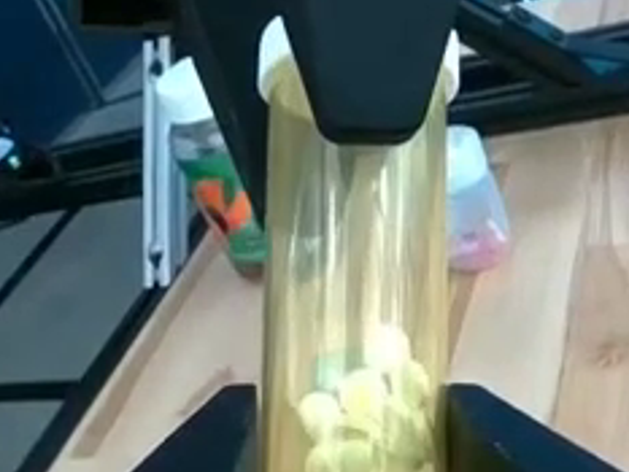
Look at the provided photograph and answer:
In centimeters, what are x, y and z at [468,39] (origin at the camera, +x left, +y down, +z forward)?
(-8.2, -10.5, 47.7)

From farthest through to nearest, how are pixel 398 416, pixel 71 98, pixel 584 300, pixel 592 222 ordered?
pixel 71 98 > pixel 592 222 > pixel 584 300 > pixel 398 416

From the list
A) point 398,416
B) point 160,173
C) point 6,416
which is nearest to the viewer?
point 398,416

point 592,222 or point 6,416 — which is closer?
point 592,222

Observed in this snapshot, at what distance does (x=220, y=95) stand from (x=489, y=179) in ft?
0.93

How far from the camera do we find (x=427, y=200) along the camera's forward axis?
4.41 inches

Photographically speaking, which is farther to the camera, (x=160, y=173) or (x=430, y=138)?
(x=160, y=173)

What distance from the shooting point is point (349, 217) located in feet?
0.35

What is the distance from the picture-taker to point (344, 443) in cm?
9.0

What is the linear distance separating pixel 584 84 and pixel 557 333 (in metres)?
0.17

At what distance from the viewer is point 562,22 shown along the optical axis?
0.59 meters

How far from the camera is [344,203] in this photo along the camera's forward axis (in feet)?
0.35

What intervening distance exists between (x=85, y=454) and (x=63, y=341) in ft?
5.90

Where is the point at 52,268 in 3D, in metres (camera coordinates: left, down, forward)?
(0.756, 0.094, 2.506)

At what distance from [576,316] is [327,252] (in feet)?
0.92

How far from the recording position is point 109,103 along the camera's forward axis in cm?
354.7

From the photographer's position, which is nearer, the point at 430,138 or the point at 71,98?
the point at 430,138

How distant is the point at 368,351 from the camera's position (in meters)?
0.09

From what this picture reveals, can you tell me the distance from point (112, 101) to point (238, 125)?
3.57 meters

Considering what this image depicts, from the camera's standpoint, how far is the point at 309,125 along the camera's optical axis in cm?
11.1

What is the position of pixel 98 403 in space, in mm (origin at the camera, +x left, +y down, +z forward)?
(109, 85, 436)

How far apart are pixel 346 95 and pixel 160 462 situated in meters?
0.04

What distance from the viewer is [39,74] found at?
3218mm
